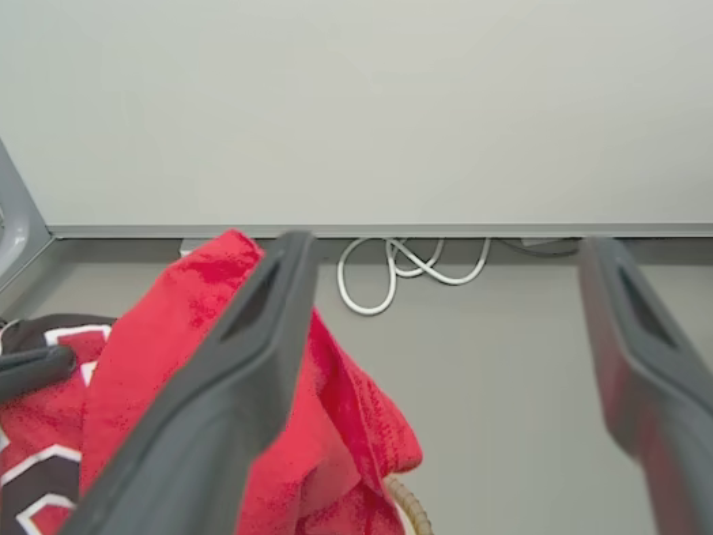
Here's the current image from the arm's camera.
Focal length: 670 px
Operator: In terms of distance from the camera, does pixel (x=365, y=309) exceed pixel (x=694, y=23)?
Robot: yes
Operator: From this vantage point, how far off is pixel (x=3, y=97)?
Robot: 84.1 cm
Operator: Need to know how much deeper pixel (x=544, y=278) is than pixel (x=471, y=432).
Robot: 15.2 cm
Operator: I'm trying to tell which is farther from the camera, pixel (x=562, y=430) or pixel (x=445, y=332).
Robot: pixel (x=445, y=332)
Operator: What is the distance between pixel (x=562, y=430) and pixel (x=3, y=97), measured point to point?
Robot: 74.7 cm
